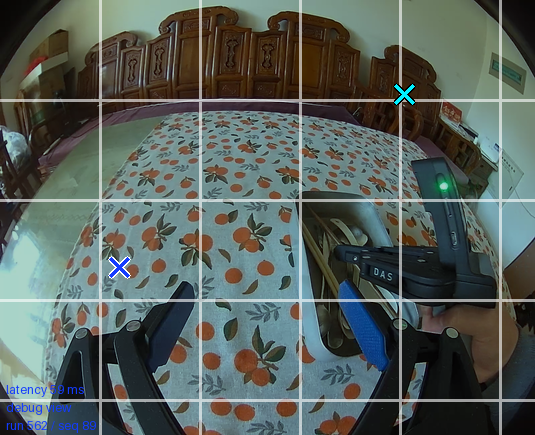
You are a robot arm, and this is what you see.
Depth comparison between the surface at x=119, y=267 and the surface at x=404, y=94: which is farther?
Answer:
surface at x=404, y=94
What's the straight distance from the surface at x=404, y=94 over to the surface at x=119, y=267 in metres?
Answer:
1.77
